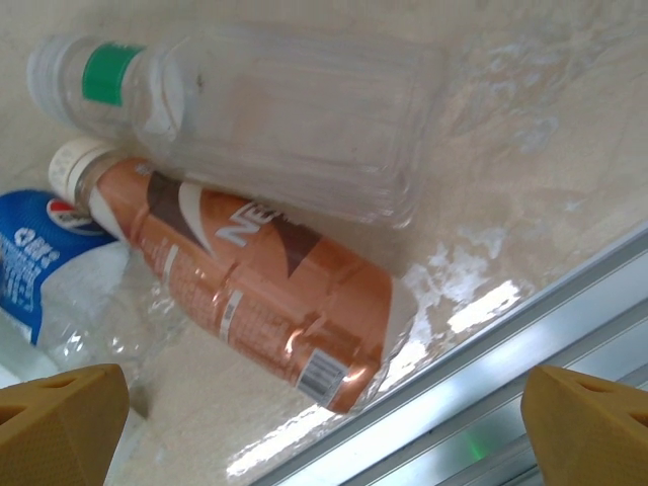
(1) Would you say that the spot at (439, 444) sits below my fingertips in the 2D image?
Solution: yes
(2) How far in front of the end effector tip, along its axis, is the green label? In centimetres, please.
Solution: 9.3
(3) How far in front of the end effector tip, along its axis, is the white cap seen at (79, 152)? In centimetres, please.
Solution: 9.9
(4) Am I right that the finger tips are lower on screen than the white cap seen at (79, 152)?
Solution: yes
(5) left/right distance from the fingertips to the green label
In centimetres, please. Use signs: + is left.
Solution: 8.3
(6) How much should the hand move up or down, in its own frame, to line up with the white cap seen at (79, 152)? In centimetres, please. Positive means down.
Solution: -3.0
